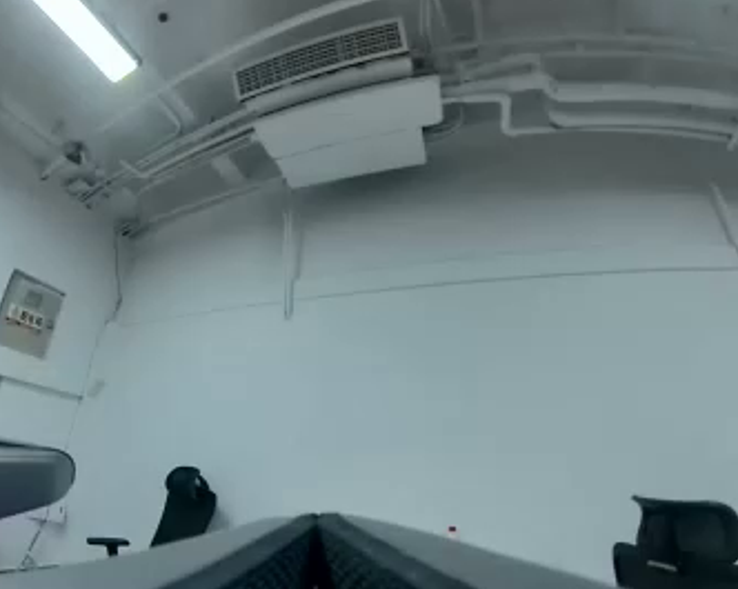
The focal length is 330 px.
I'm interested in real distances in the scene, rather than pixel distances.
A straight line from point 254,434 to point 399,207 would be 162 centimetres long.
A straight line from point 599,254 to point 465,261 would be 73 centimetres long.
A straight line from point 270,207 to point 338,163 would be 74 centimetres long.
